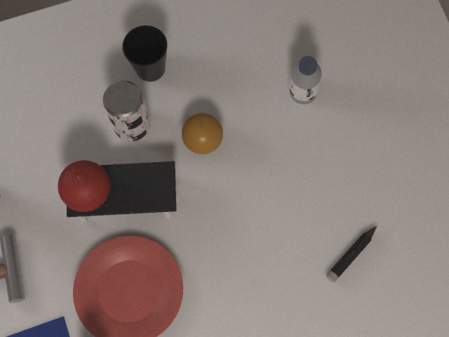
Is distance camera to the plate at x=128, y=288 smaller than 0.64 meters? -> no
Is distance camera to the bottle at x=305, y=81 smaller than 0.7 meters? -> no
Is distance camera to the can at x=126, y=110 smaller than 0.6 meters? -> no
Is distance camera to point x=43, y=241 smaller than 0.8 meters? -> no
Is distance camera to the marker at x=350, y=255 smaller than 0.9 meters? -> no
